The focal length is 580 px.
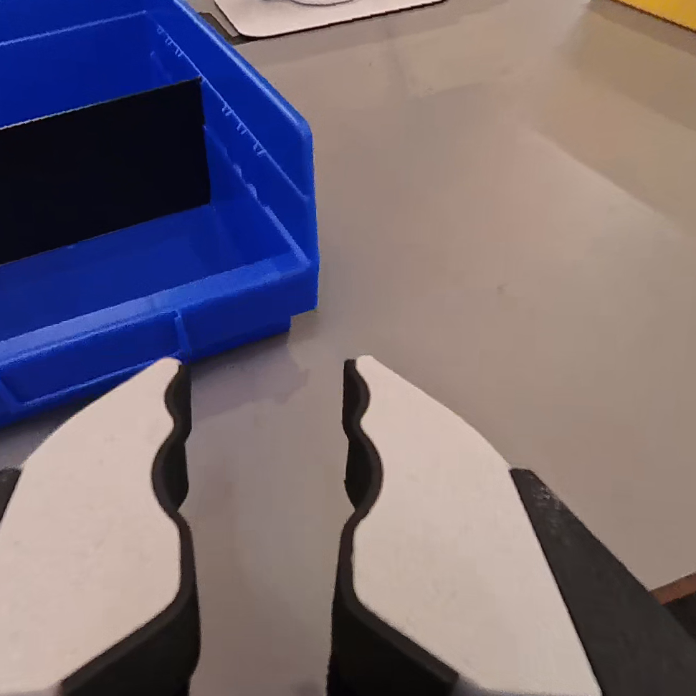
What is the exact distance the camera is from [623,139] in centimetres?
43.1

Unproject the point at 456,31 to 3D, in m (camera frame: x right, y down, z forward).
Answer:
(0.093, -0.286, 0.587)

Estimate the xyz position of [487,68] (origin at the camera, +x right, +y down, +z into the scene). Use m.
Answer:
(0.108, -0.225, 0.525)

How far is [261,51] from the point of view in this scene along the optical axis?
574 mm

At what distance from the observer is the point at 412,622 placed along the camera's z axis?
0.07 m

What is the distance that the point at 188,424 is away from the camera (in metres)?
0.12

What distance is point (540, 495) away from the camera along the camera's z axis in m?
0.09

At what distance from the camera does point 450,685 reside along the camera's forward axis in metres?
0.06

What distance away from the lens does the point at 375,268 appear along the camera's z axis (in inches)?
13.18

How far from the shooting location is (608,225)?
360mm

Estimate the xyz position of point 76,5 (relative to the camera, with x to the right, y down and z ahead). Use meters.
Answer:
(-0.185, -0.226, 0.392)

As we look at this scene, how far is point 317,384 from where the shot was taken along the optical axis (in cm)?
27.1
